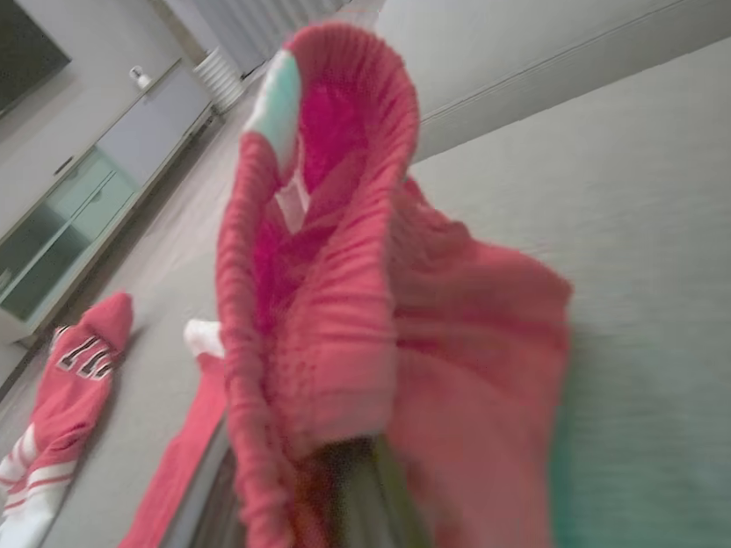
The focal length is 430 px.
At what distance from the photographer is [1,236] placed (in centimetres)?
171.6

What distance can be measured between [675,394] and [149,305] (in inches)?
17.91

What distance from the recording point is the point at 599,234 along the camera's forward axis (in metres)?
0.190

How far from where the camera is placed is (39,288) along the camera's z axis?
6.060 feet

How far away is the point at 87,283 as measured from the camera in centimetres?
228.8

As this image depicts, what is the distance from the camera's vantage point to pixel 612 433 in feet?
0.444

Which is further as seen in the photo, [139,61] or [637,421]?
[139,61]

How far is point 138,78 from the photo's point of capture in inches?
110.59

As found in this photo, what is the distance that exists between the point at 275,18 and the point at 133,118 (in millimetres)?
1745

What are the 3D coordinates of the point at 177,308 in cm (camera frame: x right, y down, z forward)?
(-18.1, 3.3, 39.5)

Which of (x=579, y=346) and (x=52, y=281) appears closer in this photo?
(x=579, y=346)

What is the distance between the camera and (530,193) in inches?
9.18

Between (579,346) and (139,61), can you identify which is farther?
(139,61)

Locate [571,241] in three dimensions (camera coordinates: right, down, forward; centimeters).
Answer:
(8.4, -1.3, 19.5)

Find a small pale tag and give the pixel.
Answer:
[292,201]

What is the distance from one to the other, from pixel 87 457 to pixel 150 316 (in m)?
0.163

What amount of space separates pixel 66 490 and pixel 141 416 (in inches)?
3.35

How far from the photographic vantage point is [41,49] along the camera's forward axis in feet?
7.259
